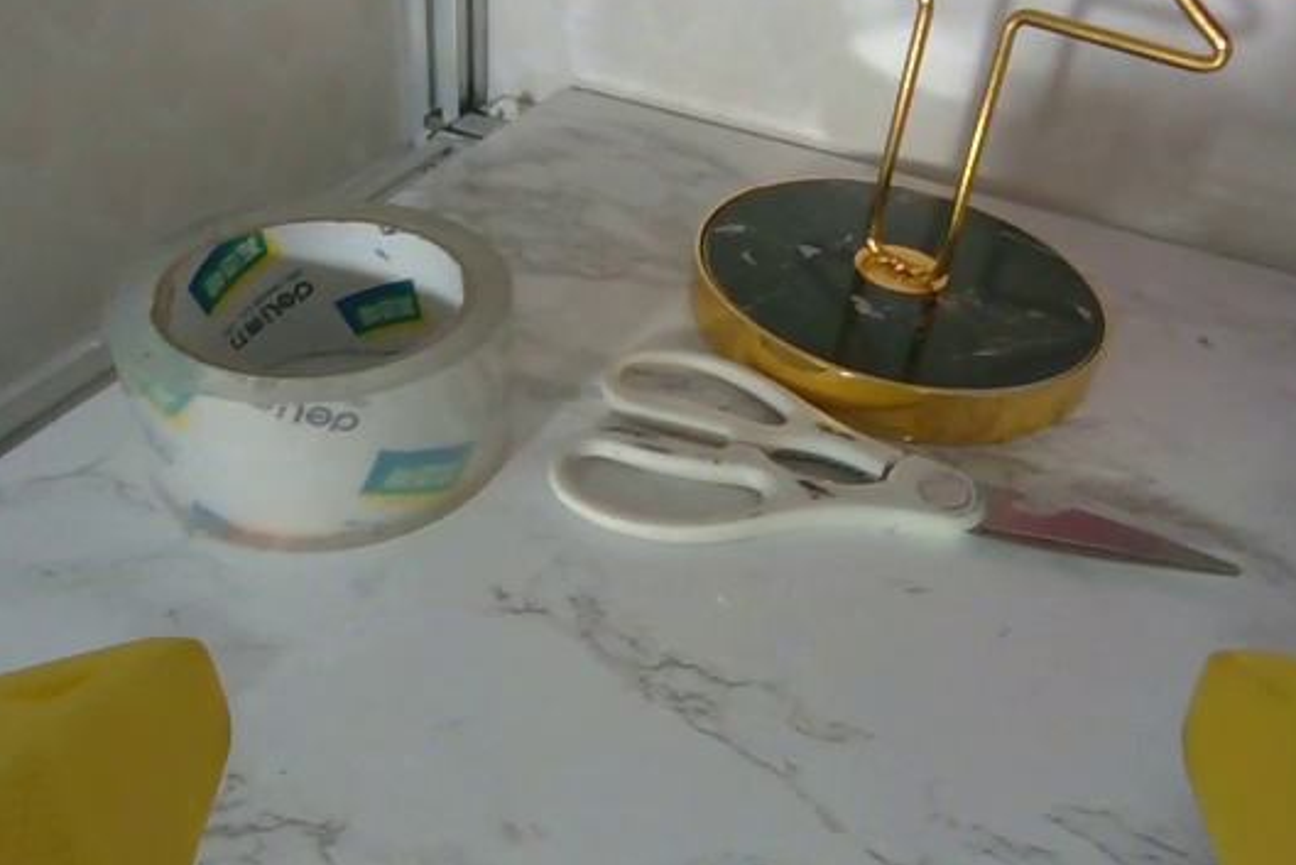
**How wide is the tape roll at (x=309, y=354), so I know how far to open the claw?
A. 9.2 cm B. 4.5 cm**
A.

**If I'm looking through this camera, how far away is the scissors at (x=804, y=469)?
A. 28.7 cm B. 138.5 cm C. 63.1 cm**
A.

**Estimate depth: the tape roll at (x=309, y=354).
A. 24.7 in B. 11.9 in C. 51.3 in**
B.

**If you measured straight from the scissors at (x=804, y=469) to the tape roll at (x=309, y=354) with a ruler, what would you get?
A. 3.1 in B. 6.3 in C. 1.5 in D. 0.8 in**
B.

